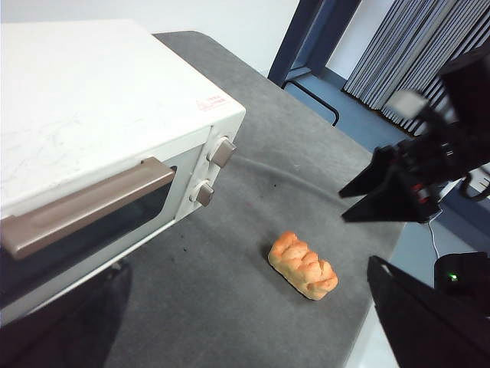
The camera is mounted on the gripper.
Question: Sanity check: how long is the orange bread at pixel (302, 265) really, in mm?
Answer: 102mm

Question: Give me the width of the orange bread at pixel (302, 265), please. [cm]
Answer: 5.8cm

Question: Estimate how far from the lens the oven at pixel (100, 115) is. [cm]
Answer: 29.7cm

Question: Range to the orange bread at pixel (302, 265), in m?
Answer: 0.492m

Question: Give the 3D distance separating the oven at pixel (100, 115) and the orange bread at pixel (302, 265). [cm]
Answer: 33.0cm

